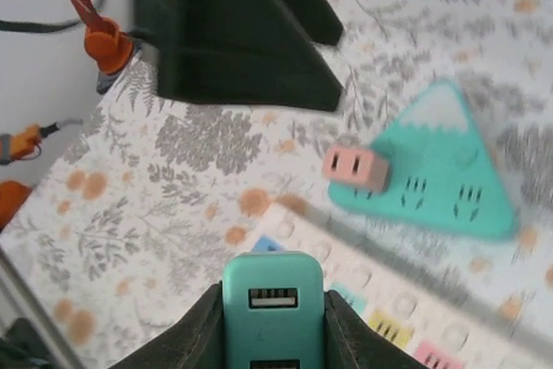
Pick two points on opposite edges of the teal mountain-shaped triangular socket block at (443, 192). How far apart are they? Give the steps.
Actual span: about 12.5 cm
Edge pixels: (383, 132), (492, 241)
Span in pixels = sqrt((492 - 383)^2 + (241 - 132)^2) = 154 px
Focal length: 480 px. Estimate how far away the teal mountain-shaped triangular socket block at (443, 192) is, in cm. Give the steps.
Distance = focal length * actual span / span in pixels = 480 * 12.5 / 154 = 39.0 cm
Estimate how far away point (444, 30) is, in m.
0.465
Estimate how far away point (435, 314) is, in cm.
34.8
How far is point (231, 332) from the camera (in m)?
0.123
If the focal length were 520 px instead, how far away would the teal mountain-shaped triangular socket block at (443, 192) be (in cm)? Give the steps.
Distance = focal length * actual span / span in pixels = 520 * 12.5 / 154 = 42.2 cm
